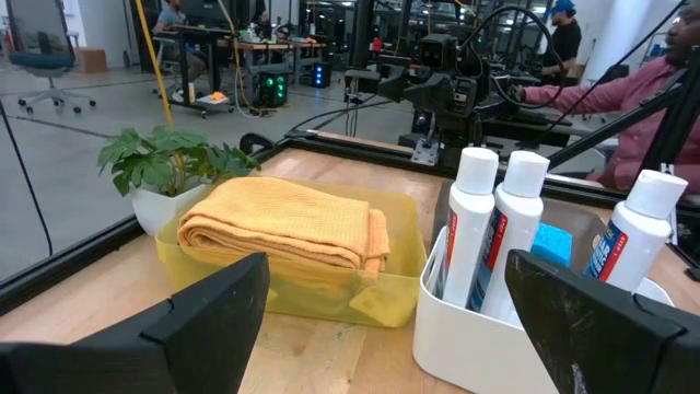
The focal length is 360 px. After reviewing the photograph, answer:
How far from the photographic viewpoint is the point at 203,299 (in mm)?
73

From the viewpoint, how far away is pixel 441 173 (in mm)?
742

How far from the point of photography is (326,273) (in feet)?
1.018

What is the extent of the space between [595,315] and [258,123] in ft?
13.534

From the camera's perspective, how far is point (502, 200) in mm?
259

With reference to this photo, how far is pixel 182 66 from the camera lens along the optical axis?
12.860ft

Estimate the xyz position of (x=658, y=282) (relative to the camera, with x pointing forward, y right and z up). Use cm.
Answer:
(46.0, 40.2, -10.8)

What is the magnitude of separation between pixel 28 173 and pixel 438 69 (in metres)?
2.966

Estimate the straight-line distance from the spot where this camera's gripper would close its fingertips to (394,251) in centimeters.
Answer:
33.6

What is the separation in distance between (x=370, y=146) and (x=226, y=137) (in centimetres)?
290.8

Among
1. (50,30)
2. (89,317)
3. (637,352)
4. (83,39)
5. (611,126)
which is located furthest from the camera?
(83,39)

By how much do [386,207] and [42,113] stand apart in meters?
4.519

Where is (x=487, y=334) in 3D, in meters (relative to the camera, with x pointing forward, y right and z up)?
(0.250, 0.095, -0.095)

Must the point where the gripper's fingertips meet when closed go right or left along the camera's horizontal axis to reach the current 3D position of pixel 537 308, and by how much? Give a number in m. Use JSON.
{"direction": "right", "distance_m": 0.038}

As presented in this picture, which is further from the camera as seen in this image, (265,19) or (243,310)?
(265,19)

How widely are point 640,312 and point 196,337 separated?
0.084 metres

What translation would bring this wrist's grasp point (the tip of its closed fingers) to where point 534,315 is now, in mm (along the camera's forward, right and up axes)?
(-17, 38, -11)

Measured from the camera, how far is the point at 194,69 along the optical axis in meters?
4.178

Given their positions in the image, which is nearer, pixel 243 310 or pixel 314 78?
pixel 243 310

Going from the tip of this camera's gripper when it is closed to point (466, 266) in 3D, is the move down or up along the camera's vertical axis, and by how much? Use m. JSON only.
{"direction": "down", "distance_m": 0.028}

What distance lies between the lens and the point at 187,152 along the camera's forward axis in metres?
0.411

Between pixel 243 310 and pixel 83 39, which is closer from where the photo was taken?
pixel 243 310

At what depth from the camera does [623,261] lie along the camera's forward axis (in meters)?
0.248

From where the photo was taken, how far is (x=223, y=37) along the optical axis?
3912 millimetres

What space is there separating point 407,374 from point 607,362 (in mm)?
249

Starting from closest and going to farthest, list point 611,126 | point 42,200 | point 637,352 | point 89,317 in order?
point 637,352 < point 89,317 < point 611,126 < point 42,200

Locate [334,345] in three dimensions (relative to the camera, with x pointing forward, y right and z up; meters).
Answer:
(0.311, -0.017, -0.127)
